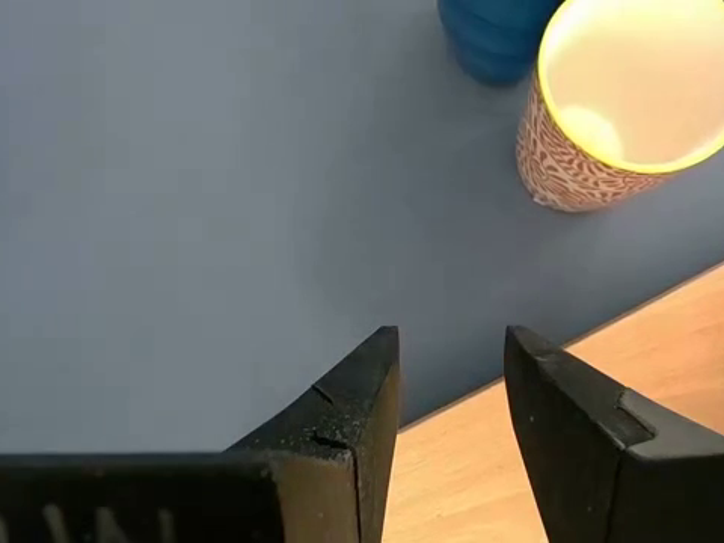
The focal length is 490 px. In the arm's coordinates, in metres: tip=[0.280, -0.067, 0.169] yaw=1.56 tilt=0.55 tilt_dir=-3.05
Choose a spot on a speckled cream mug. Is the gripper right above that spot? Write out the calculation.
Speckled cream mug: at (641, 91)
Going straight down, the gripper lands at: (457, 361)
Offset right in the picture ≈ 0.095 m
Offset up in the picture ≈ 0.135 m
Picture right, in the arm's axes = (cos(yaw), sin(yaw)) = (cos(1.56), sin(1.56)) = (0.011, 1.000)
Picture up, in the arm's axes = (-sin(yaw), cos(yaw)) = (-1.000, 0.011)
Move = offset right × picture right + offset up × picture up = 0.095 × (0.011, 1.000) + 0.135 × (-1.000, 0.011) = (-0.134, 0.096) m
Goal = tip + move = (0.280, -0.067) + (-0.134, 0.096) = (0.146, 0.029) m
Distance to move = √((-0.134)² + 0.096²) = 0.165 m
Lined up (within 0.02 m)? 0.165 ≥ 0.02, so no
